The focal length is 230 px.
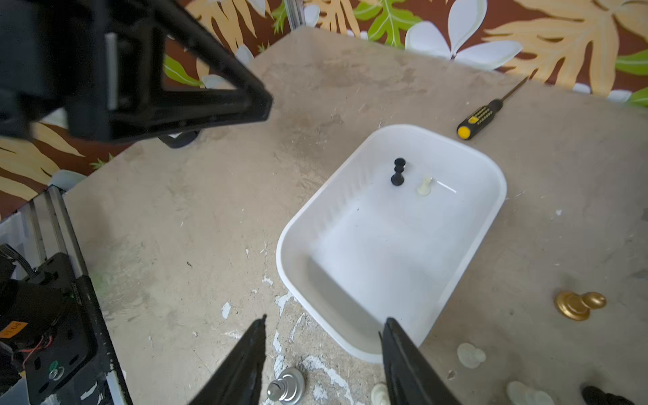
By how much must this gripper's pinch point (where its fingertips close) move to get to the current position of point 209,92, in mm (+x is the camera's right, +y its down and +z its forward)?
(-65, -109, 34)

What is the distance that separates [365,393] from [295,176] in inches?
10.94

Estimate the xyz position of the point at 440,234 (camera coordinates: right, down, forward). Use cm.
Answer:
(14.7, 3.8, 28.4)

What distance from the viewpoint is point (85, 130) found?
0.322 feet

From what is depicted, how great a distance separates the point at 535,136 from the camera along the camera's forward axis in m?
0.336

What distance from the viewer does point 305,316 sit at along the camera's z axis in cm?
26.7

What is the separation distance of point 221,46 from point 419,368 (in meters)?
0.149

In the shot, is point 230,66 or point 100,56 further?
point 230,66

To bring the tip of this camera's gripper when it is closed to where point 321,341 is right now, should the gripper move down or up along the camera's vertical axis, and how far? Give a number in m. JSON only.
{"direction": "down", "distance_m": 0.094}

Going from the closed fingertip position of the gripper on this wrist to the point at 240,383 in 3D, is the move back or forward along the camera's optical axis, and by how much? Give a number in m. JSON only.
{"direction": "back", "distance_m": 0.027}

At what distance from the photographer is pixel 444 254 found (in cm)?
27.0

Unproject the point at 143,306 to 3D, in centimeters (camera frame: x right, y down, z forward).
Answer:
(-24.4, 13.4, 31.0)

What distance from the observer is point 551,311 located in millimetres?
229

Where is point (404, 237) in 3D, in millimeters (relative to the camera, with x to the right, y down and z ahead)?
(105, 43, 291)

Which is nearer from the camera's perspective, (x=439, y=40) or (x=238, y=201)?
(x=238, y=201)

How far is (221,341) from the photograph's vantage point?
270 millimetres

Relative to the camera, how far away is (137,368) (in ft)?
0.892

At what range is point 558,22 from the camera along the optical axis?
0.357 m

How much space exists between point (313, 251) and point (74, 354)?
319 mm

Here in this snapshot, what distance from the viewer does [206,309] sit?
29.2 centimetres

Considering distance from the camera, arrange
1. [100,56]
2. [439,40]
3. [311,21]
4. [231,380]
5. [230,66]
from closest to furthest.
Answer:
1. [231,380]
2. [100,56]
3. [230,66]
4. [439,40]
5. [311,21]

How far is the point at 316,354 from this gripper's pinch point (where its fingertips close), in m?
0.183

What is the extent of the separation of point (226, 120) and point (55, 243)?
0.500 m

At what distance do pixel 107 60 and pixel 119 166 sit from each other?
1.705 ft

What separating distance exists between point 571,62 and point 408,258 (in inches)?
16.78

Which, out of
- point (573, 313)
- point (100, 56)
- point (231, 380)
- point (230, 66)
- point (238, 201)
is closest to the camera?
point (231, 380)

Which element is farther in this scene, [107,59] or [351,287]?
[351,287]
